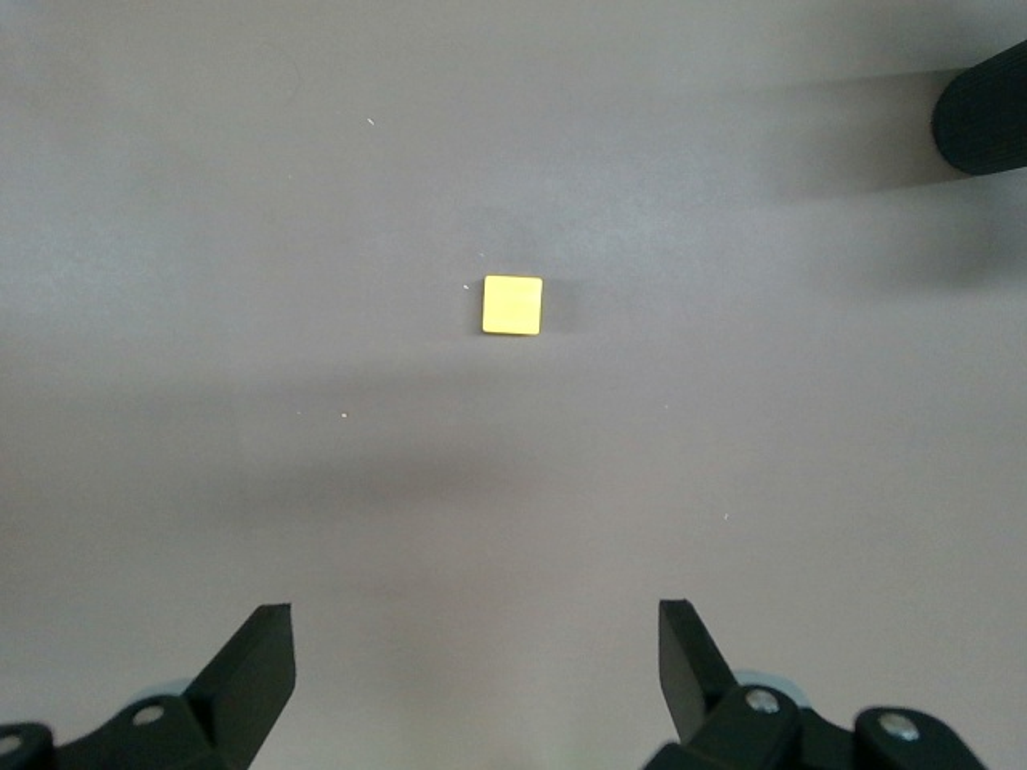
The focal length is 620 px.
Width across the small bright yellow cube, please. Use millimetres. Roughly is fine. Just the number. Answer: 49
